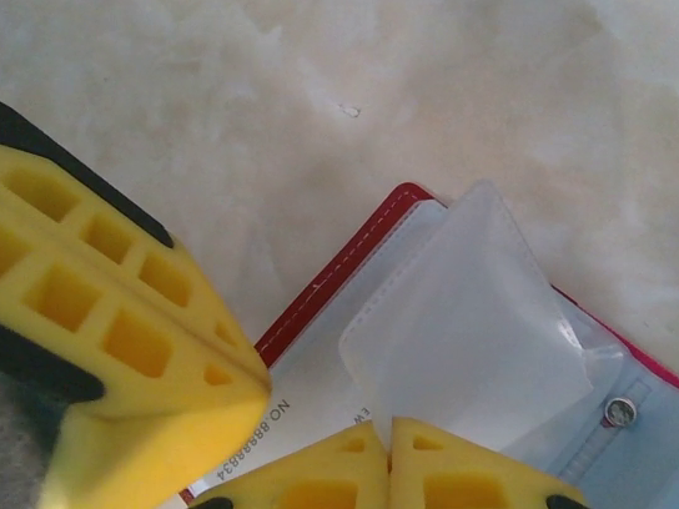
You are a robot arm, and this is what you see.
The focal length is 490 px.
What movement along the gripper's own three axes takes its tips to the holder near x=347, y=268?
Reaching the holder near x=347, y=268 means the fingers travel 1.1 centimetres to the left, 0.9 centimetres up and 5.6 centimetres forward.
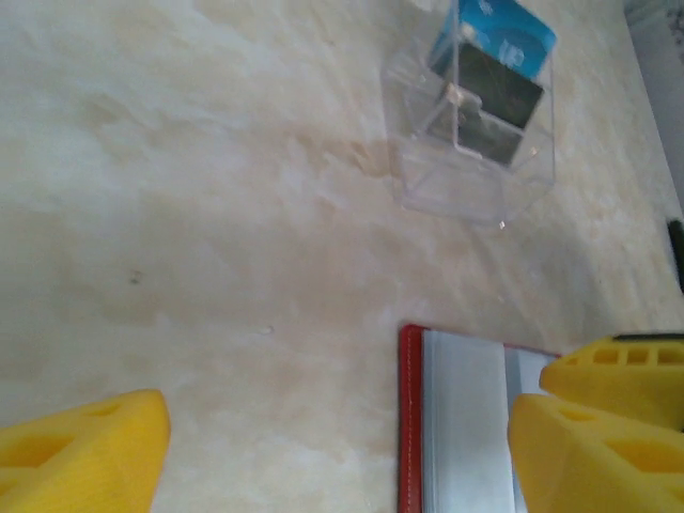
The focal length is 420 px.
What movement along the gripper's own three axes takes its tips to the holder near x=460, y=426?
Reaching the holder near x=460, y=426 means the fingers travel 6.5 centimetres to the right, 10.4 centimetres down and 9.1 centimetres forward.
